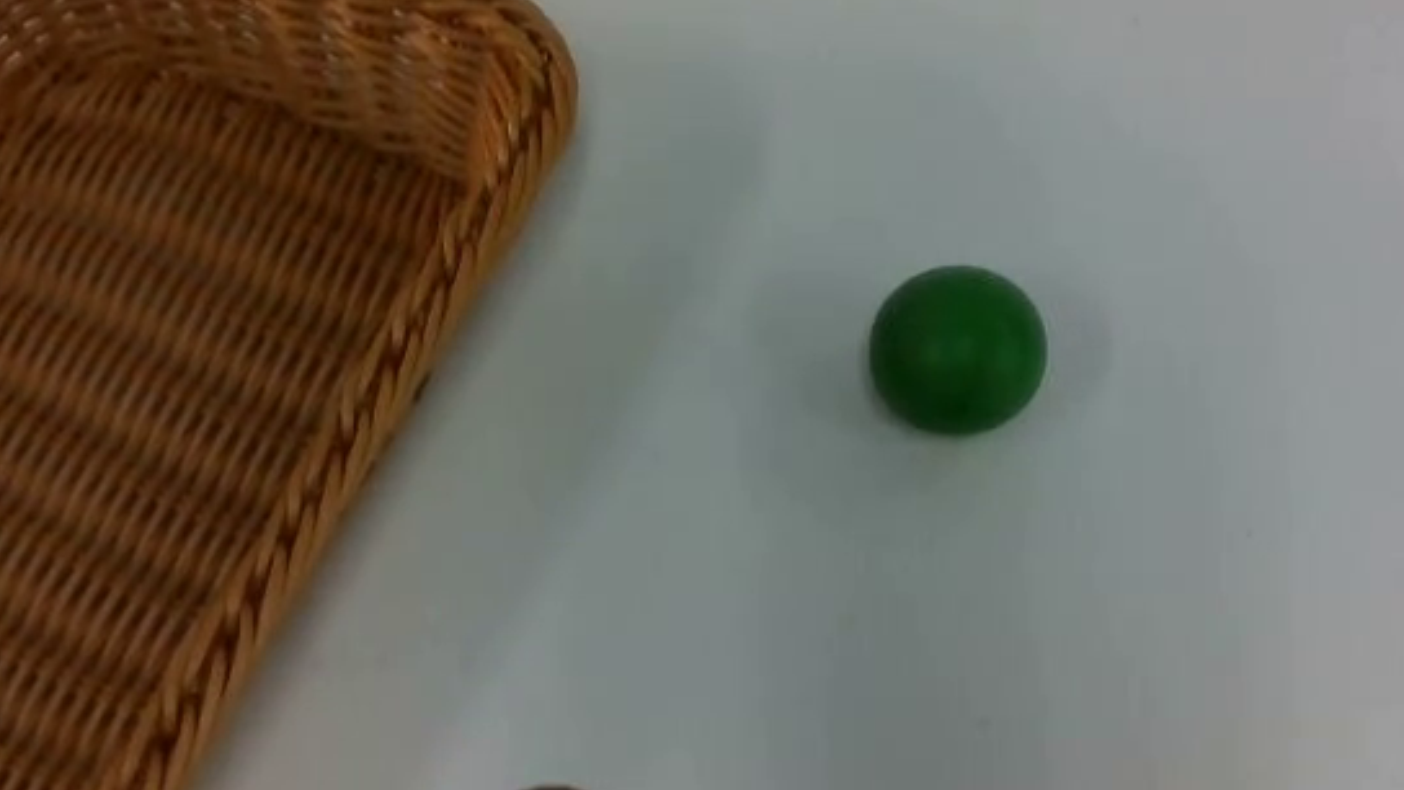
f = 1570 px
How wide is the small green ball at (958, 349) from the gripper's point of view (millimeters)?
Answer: Approx. 43 mm.
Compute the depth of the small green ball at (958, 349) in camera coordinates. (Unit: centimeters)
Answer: Approx. 38.2 cm.
